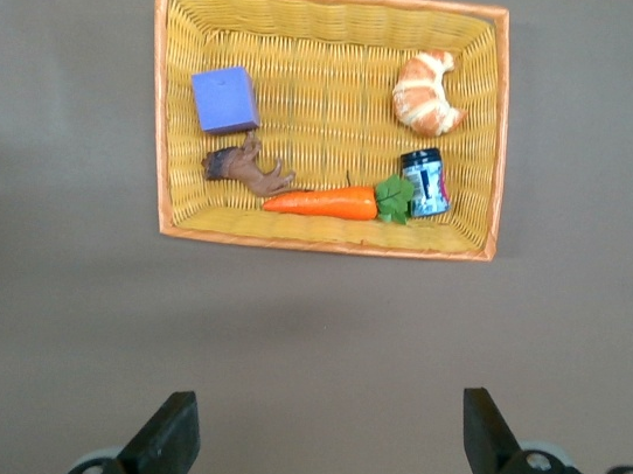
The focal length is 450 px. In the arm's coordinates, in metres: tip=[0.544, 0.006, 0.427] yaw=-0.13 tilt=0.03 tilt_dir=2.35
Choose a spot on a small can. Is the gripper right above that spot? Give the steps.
Small can: at (421, 165)
Spot straight below the gripper: (358, 253)
Error right in the image: about 0.075 m
Error up in the image: about 0.101 m
Image right, in the arm's axes = (cos(yaw), sin(yaw)) = (cos(-0.13), sin(-0.13)) = (0.992, -0.130)
Image up, in the arm's axes = (-sin(yaw), cos(yaw)) = (0.130, 0.992)
Move = error right * image right + error up * image up = 0.075 * (0.992, -0.130) + 0.101 * (0.130, 0.992) = (0.088, 0.090) m
Target = tip + move = (0.544, 0.006) + (0.088, 0.090) = (0.632, 0.096) m
Length of the move = sqrt(0.088^2 + 0.090^2) = 0.126 m
Lined up (within 0.02 m)? 0.126 >= 0.02, so no
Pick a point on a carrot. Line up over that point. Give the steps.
Carrot: at (350, 203)
Spot straight below the gripper: (358, 253)
Error right in the image: about -0.009 m
Error up in the image: about 0.056 m
Image right, in the arm's axes = (cos(yaw), sin(yaw)) = (cos(-0.13), sin(-0.13)) = (0.992, -0.130)
Image up, in the arm's axes = (-sin(yaw), cos(yaw)) = (0.130, 0.992)
Move = error right * image right + error up * image up = -0.009 * (0.992, -0.130) + 0.056 * (0.130, 0.992) = (-0.002, 0.057) m
Target = tip + move = (0.544, 0.006) + (-0.002, 0.057) = (0.542, 0.063) m
Length of the move = sqrt((-0.002)^2 + 0.057^2) = 0.057 m
Lined up to begin with (within 0.02 m)? 0.057 >= 0.02, so no
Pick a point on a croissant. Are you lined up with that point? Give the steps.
Croissant: at (423, 107)
Spot straight below the gripper: (358, 253)
Error right in the image: about 0.078 m
Error up in the image: about 0.167 m
Image right, in the arm's axes = (cos(yaw), sin(yaw)) = (cos(-0.13), sin(-0.13)) = (0.992, -0.130)
Image up, in the arm's axes = (-sin(yaw), cos(yaw)) = (0.130, 0.992)
Move = error right * image right + error up * image up = 0.078 * (0.992, -0.130) + 0.167 * (0.130, 0.992) = (0.099, 0.156) m
Target = tip + move = (0.544, 0.006) + (0.099, 0.156) = (0.643, 0.162) m
Length of the move = sqrt(0.099^2 + 0.156^2) = 0.185 m
Lined up (within 0.02 m)? 0.185 >= 0.02, so no
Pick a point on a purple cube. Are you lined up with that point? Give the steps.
Purple cube: at (223, 92)
Spot straight below the gripper: (358, 253)
Error right in the image: about -0.149 m
Error up in the image: about 0.185 m
Image right, in the arm's axes = (cos(yaw), sin(yaw)) = (cos(-0.13), sin(-0.13)) = (0.992, -0.130)
Image up, in the arm's axes = (-sin(yaw), cos(yaw)) = (0.130, 0.992)
Move = error right * image right + error up * image up = -0.149 * (0.992, -0.130) + 0.185 * (0.130, 0.992) = (-0.124, 0.203) m
Target = tip + move = (0.544, 0.006) + (-0.124, 0.203) = (0.420, 0.209) m
Length of the move = sqrt((-0.124)^2 + 0.203^2) = 0.238 m
Lined up (within 0.02 m)? 0.238 >= 0.02, so no
